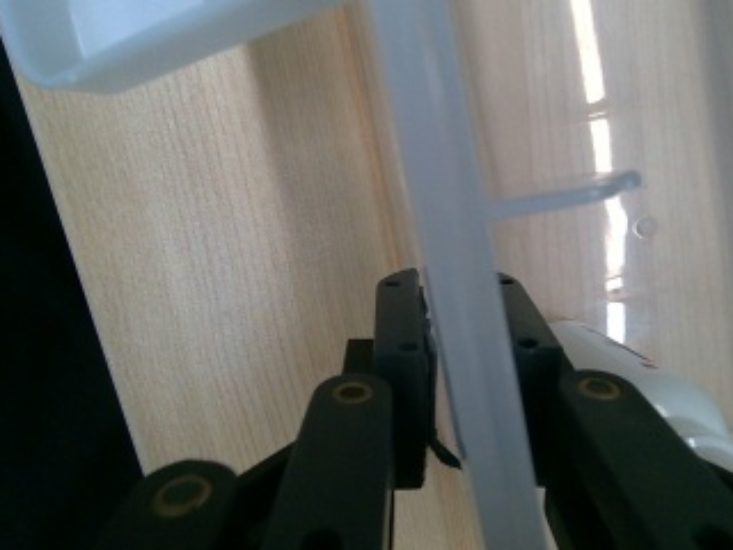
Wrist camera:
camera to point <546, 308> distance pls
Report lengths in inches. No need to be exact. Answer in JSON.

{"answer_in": 6}

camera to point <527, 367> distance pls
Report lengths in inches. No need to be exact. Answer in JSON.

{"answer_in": 3}

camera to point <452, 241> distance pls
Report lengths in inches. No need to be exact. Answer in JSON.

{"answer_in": 2}

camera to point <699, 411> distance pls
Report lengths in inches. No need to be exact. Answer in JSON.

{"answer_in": 3}

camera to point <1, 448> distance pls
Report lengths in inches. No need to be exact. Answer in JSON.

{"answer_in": 7}

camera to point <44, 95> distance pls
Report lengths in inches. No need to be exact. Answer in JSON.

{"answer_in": 5}

